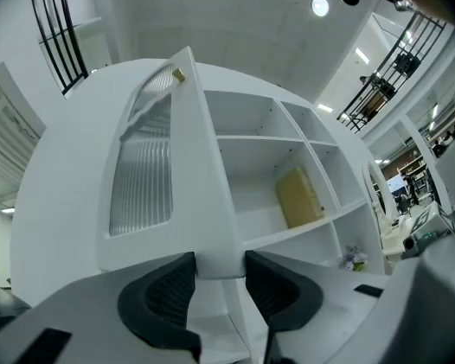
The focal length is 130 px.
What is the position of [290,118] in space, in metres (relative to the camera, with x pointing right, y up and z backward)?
(0.304, 0.306, -0.573)

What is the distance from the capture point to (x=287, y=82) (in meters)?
3.885

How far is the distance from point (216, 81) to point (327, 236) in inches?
60.97

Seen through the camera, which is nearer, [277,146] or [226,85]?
[277,146]

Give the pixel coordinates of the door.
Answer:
[150, 177]

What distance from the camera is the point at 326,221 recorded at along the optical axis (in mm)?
348

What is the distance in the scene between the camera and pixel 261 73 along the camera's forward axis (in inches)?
140.86

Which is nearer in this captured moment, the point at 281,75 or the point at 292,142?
the point at 292,142

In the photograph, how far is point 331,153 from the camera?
631 millimetres

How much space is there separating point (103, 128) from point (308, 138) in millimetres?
1312

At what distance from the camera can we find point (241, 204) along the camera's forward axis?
576 millimetres

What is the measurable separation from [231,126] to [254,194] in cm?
42.2

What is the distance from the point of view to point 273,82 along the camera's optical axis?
3.864 metres

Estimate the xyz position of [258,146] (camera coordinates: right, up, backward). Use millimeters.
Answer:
(115, 133, -479)

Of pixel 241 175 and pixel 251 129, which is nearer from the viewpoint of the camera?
pixel 241 175

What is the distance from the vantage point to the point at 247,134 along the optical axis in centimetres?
77.9

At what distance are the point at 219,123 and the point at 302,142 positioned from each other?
0.442 m

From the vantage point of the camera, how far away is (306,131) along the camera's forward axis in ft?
2.566
